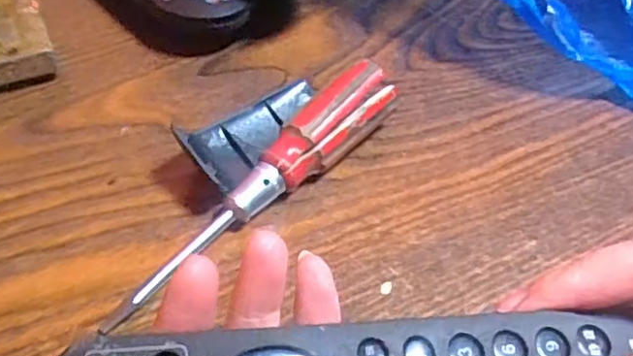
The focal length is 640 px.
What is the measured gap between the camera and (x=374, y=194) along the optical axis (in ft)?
0.823

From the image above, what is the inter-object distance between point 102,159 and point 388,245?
0.384 ft

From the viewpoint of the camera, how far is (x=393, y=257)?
23.3 cm

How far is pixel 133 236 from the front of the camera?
23.2 cm

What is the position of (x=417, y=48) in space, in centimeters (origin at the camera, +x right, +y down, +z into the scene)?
(4.8, -6.2, 30.9)

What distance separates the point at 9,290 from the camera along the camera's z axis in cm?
21.4

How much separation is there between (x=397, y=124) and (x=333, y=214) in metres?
0.056

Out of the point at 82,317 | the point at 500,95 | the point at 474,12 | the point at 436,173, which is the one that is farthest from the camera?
the point at 474,12

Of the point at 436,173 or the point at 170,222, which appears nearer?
the point at 170,222

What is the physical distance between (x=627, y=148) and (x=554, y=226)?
5.8 cm

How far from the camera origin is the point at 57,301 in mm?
213

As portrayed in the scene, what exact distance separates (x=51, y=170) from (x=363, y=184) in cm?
12.2

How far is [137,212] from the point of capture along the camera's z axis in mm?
238

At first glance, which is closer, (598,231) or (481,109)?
(598,231)

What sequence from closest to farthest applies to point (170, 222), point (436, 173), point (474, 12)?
point (170, 222) → point (436, 173) → point (474, 12)

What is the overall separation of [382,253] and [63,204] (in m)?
0.119

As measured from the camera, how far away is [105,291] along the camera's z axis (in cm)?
21.7

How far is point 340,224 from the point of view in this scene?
9.51 inches

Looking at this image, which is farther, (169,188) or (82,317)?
(169,188)

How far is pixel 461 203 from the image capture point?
251mm

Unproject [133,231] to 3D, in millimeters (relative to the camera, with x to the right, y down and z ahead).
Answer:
(-67, 19, 233)

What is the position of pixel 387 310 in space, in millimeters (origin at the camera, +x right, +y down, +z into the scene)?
(24, 45, 220)

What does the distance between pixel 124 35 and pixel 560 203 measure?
20.6 cm
